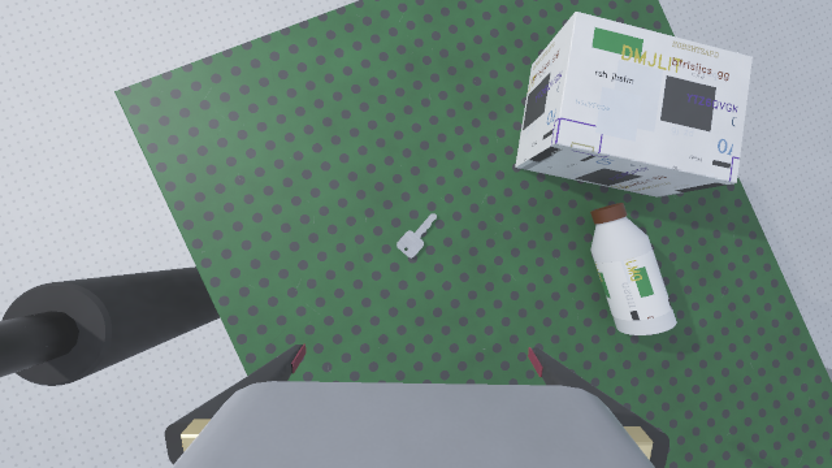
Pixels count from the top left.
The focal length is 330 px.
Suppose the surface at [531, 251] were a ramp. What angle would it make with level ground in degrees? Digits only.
0

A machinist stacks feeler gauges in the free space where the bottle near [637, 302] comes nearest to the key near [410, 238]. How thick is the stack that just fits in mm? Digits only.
157

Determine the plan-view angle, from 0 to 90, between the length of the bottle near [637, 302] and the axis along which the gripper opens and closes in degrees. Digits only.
71

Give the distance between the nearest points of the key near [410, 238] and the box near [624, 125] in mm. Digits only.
100

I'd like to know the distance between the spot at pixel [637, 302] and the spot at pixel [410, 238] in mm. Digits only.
225

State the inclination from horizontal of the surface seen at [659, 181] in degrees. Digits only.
90

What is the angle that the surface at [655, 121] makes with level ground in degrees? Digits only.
0

